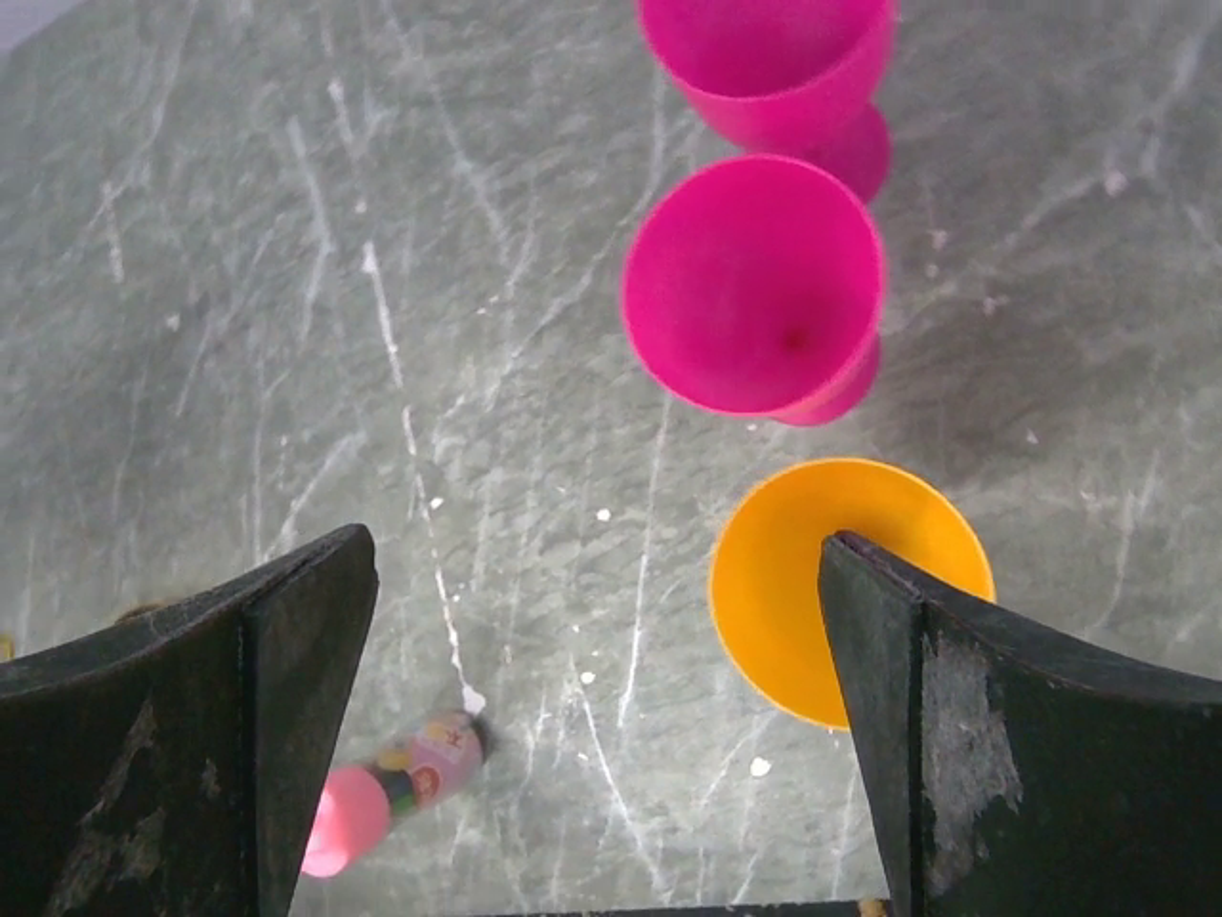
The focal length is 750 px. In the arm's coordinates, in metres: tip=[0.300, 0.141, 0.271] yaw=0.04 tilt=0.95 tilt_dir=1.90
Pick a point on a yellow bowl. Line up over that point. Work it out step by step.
Yellow bowl: pixel (770, 545)
Where the gripper would land: (725, 510)
Gap right in the image ≈ 0.009 m
Gap up in the image ≈ -0.013 m
Image right, in the arm's axes = (cos(yaw), sin(yaw)) = (cos(0.04), sin(0.04)) = (0.999, 0.040)
Image up, in the arm's axes = (-sin(yaw), cos(yaw)) = (-0.040, 0.999)
Move = gap right × image right + gap up × image up = 0.009 × (0.999, 0.040) + (-0.013) × (-0.040, 0.999) = (0.010, -0.013) m
New position = tip + move = (0.300, 0.141) + (0.010, -0.013) = (0.310, 0.128) m
Length of the move = √(0.010² + (-0.013)²) = 0.016 m
Lined up to begin with (within 0.02 m)? 0.016 < 0.02, so yes
